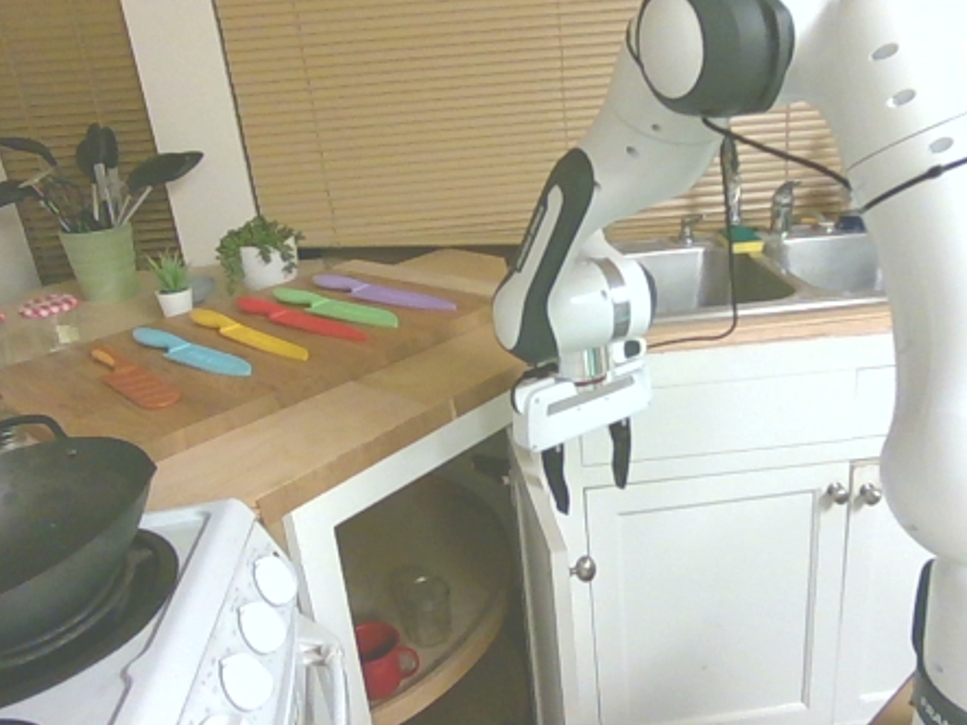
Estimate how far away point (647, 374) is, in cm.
110.6
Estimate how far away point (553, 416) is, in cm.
103.4
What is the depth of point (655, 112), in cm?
71.3
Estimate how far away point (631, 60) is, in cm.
71.1
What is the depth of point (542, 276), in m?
0.842
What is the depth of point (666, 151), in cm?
73.8
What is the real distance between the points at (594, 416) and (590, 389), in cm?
3.4
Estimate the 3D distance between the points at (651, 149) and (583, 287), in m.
0.202
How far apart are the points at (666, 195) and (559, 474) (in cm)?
41.4
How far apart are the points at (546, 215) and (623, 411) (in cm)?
36.0
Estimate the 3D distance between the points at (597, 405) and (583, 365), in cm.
7.2
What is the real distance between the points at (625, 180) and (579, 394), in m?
0.356
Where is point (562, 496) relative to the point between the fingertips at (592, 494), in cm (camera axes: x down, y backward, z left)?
-0.2, 3.4, 4.0
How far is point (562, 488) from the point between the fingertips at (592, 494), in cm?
6.2
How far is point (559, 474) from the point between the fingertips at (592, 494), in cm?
7.5
